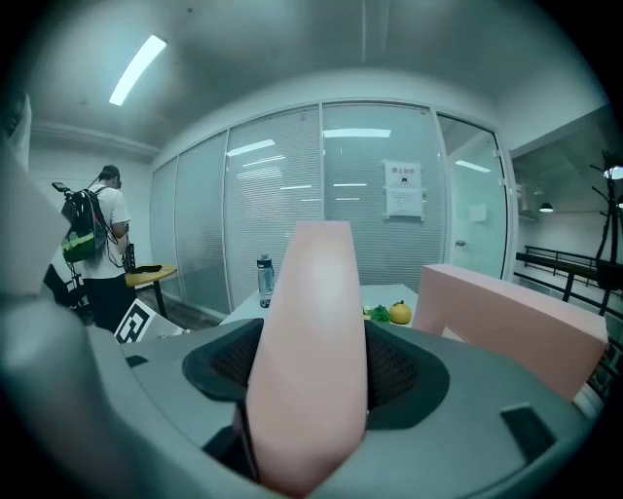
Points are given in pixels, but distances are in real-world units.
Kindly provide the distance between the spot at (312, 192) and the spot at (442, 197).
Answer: 1.16 m
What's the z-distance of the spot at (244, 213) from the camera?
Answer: 1.43 m
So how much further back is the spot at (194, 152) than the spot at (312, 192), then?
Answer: 0.29 m
